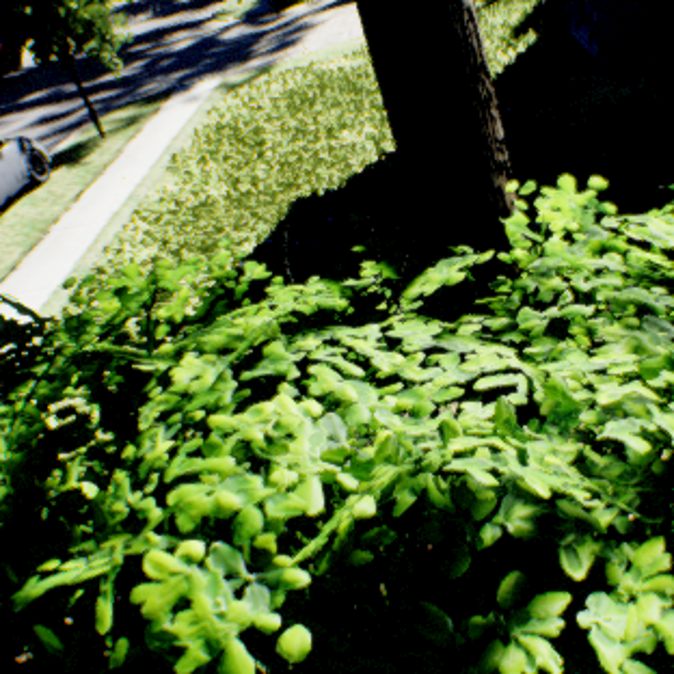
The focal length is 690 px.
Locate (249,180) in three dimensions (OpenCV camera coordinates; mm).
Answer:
(-1533, -2955, 13262)

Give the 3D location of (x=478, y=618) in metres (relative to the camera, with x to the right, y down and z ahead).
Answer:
(0.39, 0.75, 1.84)

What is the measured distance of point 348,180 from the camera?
1139 centimetres

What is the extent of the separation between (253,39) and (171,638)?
25993 mm

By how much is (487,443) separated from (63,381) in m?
1.47

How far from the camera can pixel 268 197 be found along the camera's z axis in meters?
12.1

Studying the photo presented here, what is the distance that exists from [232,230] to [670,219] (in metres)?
9.04

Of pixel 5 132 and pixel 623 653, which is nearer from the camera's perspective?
pixel 623 653

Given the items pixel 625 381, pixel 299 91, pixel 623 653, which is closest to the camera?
pixel 623 653

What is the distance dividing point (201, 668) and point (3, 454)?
4.83 ft

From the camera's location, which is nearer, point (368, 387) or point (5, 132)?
point (368, 387)

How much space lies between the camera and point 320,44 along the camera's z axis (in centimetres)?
2068

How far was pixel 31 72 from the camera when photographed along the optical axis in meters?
29.6

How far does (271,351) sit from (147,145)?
1554 centimetres

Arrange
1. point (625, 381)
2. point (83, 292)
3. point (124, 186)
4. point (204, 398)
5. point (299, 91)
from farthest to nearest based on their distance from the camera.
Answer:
point (299, 91)
point (124, 186)
point (83, 292)
point (625, 381)
point (204, 398)

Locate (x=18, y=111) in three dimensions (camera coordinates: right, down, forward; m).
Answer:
(-9.83, -7.22, 23.60)

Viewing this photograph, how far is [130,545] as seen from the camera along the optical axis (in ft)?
7.02

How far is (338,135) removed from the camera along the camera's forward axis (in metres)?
13.5

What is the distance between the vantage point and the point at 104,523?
2.14m

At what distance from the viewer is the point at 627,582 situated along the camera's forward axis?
1703 mm

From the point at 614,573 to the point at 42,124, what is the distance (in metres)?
22.5

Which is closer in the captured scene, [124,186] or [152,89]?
[124,186]

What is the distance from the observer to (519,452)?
6.33 ft
